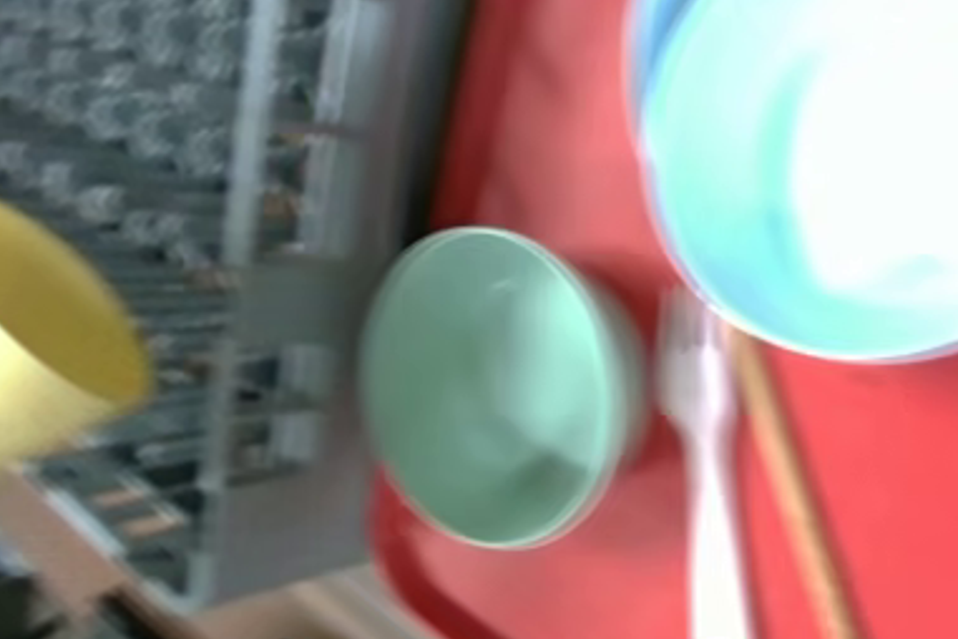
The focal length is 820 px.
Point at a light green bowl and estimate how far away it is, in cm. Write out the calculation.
Pixel: (501, 398)
Edge pixels: (373, 307), (614, 471)
Apparent span = √((614 - 373)² + (471 - 307)²) = 292 px
Physical span ≈ 11.7 cm
Distance = focal length × physical span / apparent span = 820 × 11.7 / 292 = 32.9 cm
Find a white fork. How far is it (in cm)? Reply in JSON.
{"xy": [692, 350], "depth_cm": 29.5}
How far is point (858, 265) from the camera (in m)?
0.258
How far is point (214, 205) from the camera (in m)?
0.427
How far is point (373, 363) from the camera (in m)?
0.338
